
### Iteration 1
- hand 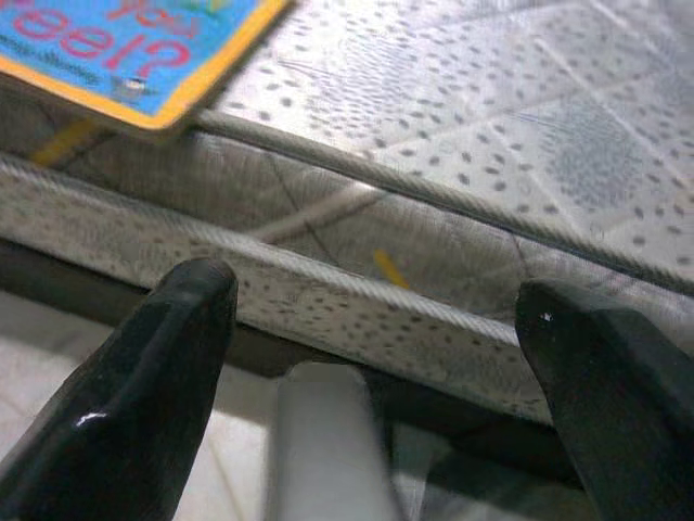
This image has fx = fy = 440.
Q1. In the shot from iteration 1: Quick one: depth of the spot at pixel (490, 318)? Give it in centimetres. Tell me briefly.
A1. The depth is 27.5cm.


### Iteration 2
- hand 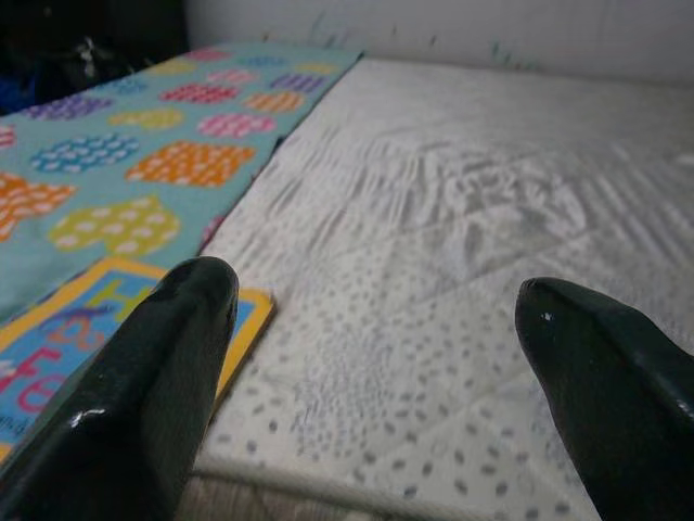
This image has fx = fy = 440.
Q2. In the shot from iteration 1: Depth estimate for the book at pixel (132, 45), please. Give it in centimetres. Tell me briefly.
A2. That's 24.8cm.

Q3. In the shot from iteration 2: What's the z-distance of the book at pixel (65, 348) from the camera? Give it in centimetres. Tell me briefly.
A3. About 29.4cm from the camera.

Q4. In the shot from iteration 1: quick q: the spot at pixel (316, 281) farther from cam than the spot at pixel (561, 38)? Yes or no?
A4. No

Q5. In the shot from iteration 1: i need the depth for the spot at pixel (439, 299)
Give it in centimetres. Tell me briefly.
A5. I'd say 27.4cm.

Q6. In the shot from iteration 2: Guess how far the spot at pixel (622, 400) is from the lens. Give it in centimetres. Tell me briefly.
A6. I'd say 6.6cm.

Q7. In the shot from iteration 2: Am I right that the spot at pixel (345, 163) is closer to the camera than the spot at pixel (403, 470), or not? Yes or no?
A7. No

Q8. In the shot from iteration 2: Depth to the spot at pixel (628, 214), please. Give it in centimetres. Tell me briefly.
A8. Its depth is about 53.7cm.

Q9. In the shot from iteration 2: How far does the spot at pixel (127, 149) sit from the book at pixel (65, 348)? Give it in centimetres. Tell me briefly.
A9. Somewhere around 41.7cm.

